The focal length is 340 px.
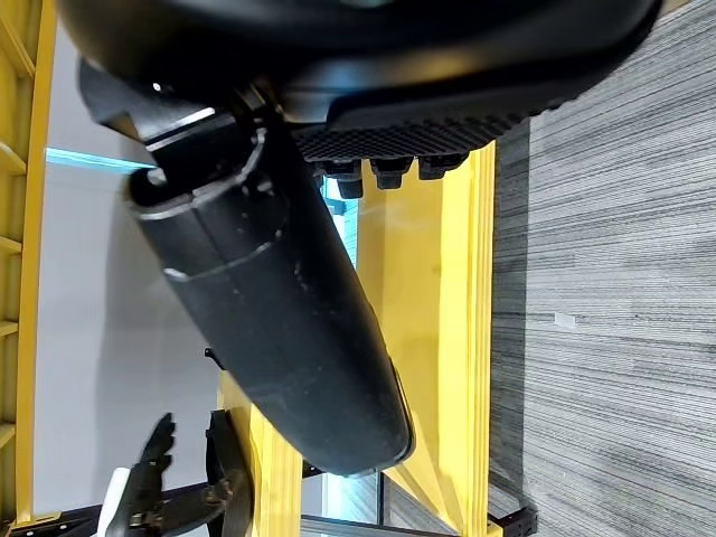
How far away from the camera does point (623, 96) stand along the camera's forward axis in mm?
553

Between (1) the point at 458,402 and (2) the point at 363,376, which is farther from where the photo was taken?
(1) the point at 458,402

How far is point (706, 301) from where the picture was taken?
45.7 cm

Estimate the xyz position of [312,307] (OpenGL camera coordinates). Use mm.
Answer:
(-9, -6, -69)

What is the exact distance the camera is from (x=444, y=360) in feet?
2.082

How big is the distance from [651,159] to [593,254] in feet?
0.540

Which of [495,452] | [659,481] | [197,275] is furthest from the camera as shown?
[495,452]

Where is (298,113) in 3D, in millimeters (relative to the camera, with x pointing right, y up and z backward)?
(-11, 30, -62)

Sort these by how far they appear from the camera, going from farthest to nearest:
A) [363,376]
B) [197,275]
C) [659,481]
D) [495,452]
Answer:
[495,452]
[659,481]
[363,376]
[197,275]

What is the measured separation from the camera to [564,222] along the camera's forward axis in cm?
63.2

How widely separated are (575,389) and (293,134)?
2.336ft

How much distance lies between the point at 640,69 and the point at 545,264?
34.4cm

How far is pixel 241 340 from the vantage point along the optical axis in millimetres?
68

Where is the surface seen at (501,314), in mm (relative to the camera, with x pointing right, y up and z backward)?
(321, -79, -741)

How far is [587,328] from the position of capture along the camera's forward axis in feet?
1.934

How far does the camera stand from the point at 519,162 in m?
0.716

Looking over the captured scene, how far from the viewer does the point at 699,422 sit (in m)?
0.456

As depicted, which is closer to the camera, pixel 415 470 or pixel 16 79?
pixel 16 79

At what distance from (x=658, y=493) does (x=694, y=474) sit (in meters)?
0.062

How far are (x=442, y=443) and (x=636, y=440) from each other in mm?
303

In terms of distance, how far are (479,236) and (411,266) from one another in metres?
0.177

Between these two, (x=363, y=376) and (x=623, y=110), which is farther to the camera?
(x=623, y=110)

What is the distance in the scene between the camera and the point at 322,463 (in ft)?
0.311
